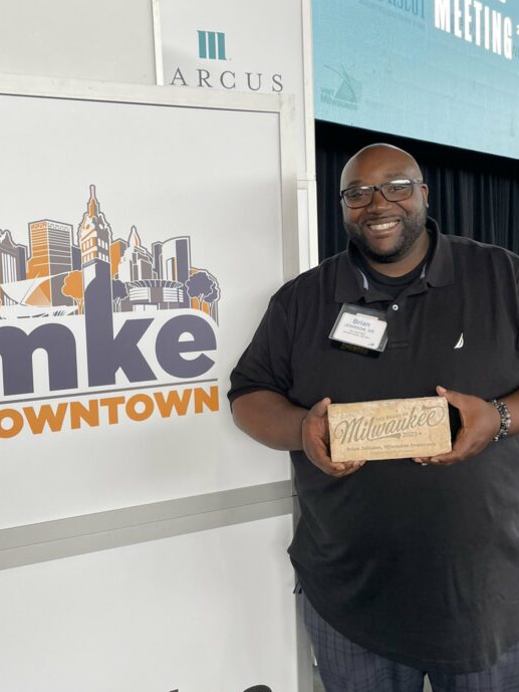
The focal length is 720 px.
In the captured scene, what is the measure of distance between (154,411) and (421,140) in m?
5.11

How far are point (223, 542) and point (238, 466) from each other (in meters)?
0.12

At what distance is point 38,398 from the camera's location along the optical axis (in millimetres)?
1013

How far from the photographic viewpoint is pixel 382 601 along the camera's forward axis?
3.53 feet

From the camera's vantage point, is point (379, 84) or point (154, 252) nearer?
point (154, 252)

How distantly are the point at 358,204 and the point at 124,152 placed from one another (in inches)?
13.9

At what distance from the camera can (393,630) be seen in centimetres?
107

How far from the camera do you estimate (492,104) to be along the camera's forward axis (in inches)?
254

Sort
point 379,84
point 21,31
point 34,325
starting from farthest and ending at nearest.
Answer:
point 379,84 > point 21,31 > point 34,325

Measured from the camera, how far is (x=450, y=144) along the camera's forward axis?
6037 millimetres

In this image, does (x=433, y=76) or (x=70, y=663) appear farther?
(x=433, y=76)

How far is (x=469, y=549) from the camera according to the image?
103 cm

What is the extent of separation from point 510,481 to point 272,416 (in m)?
0.36

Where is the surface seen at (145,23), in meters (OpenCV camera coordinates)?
(-0.28, -0.79, 1.76)

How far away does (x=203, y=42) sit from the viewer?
2.13m

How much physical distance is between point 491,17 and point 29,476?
652cm

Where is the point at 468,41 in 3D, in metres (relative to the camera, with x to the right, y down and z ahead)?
(1.77, -2.57, 5.96)

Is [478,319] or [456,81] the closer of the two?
[478,319]

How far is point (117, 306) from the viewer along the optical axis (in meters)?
1.05

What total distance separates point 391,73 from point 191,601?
4.83 m

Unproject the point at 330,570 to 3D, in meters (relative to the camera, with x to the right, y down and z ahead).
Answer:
(0.11, 0.34, 1.11)

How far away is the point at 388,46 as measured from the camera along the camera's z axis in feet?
16.8

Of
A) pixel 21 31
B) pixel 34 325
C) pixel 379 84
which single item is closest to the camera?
pixel 34 325
